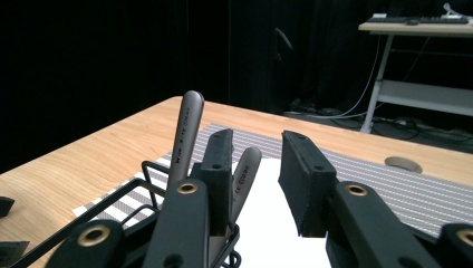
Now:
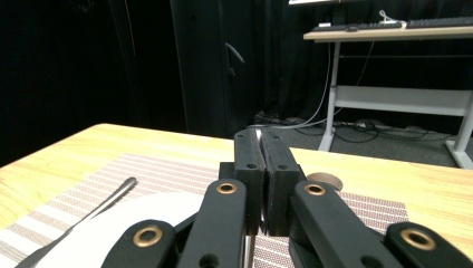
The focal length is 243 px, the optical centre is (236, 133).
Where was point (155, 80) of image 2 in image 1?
[204, 60]
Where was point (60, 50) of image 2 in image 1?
[125, 25]
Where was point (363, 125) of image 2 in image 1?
[403, 123]
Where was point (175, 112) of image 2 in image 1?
[219, 92]
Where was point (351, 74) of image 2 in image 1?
[399, 69]
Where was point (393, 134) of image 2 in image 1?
[435, 135]
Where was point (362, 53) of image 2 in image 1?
[414, 48]
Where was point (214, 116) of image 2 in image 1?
[255, 99]
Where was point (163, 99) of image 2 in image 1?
[209, 79]
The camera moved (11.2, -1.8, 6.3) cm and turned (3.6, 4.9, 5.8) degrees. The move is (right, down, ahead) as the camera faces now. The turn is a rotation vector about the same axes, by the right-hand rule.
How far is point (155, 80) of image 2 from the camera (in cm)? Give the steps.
Match in image 1: (204, 60)
Lens distortion: small
Corrected for the turn = (204, 60) rotated by (-3.6, -4.9, -5.8) degrees = (177, 80)
Parallax in x = 177 − 155 = 22 px
Pixels from centre = 177 − 236 = -59 px
Depth = (focal length × move right − pixels from centre × move ahead) ÷ parallax = (243 × 11.2 − (-59) × 6.3) ÷ 22 = (2721.6 − (-371.7)) ÷ 22 = 3093.3 ÷ 22 = 140.6 cm
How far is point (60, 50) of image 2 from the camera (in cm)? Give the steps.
Match in image 1: (125, 25)
Lens distortion: small
Corrected for the turn = (125, 25) rotated by (-3.6, -4.9, -5.8) degrees = (92, 51)
Parallax in x = 92 − 60 = 32 px
Pixels from centre = 92 − 236 = -144 px
Depth = (focal length × move right − pixels from centre × move ahead) ÷ parallax = (243 × 11.2 − (-144) × 6.3) ÷ 32 = (2721.6 − (-907.2)) ÷ 32 = 3628.8 ÷ 32 = 113.4 cm
